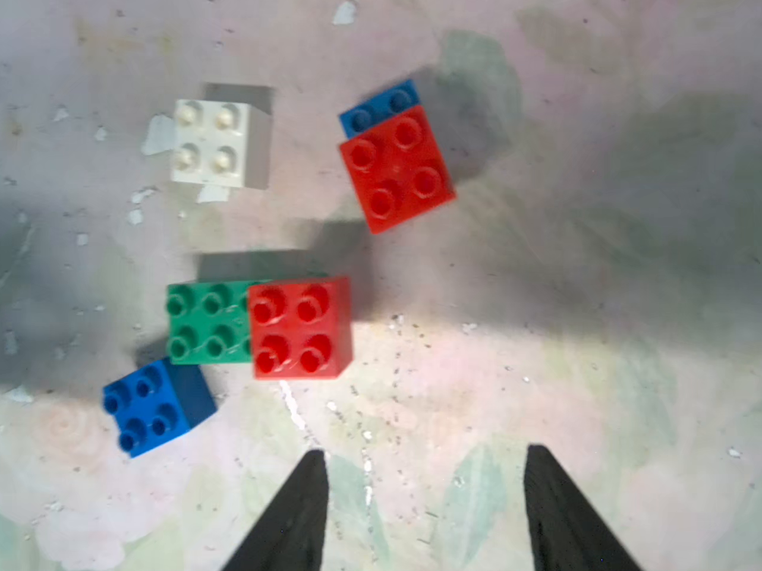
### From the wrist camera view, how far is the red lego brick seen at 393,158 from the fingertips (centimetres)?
Approx. 8.4 cm.

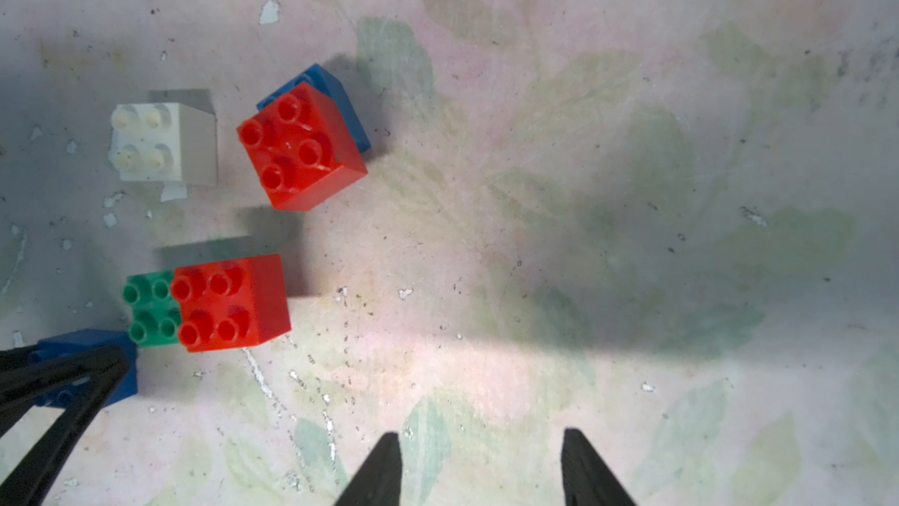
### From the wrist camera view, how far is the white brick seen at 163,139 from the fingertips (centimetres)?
Approx. 17.8 cm.

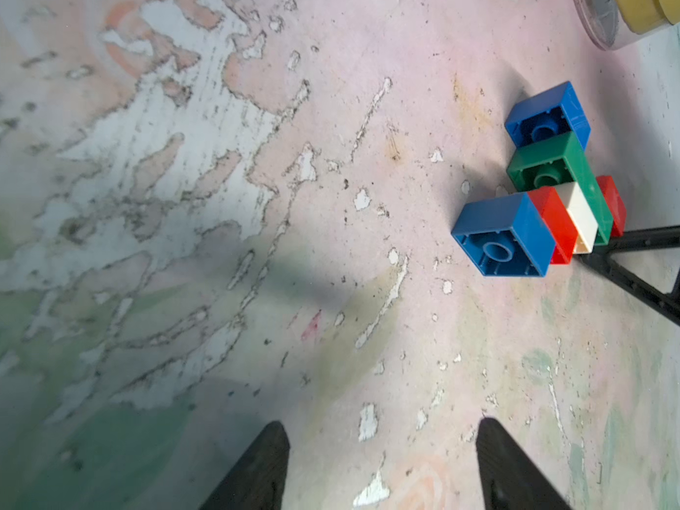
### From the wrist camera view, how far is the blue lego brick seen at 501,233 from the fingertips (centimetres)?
Approx. 9.0 cm.

